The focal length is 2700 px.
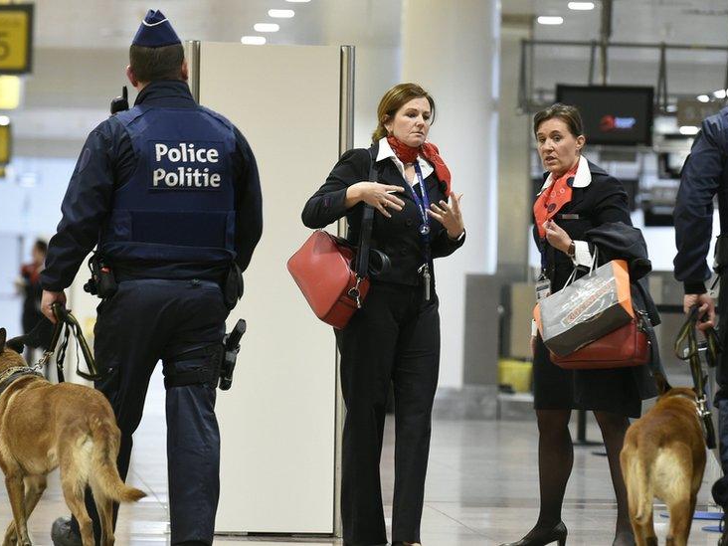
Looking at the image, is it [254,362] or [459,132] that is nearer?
[254,362]

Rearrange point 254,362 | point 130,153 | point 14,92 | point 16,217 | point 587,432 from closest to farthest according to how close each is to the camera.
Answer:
1. point 130,153
2. point 254,362
3. point 587,432
4. point 14,92
5. point 16,217

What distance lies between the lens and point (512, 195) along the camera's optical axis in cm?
2952

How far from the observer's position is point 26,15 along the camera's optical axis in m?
26.7

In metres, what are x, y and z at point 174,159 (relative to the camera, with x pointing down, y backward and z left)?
(-0.35, -8.44, 0.59)

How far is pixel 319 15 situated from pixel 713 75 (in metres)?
11.0

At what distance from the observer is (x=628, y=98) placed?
2820 centimetres

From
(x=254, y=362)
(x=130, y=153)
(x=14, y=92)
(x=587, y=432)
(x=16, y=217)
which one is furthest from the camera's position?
(x=16, y=217)

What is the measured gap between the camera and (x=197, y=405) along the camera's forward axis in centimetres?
856

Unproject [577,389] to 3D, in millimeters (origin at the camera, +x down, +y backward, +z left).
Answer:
(422, -9776, -773)

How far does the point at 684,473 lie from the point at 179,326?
1.65 m

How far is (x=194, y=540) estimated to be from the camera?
8.49 meters

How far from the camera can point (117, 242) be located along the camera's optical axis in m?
8.44

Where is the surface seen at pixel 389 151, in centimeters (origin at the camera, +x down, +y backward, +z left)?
(-43, -954, -9)

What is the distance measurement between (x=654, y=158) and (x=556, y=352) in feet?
138

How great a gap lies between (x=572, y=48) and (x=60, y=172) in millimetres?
35538

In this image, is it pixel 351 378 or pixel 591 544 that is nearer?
pixel 351 378

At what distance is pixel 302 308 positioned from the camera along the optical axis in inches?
445

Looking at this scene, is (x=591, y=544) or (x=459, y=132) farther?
(x=459, y=132)

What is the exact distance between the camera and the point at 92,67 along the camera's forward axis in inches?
1478

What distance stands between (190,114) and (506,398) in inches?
733

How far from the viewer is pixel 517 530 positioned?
483 inches

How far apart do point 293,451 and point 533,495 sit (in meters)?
4.07
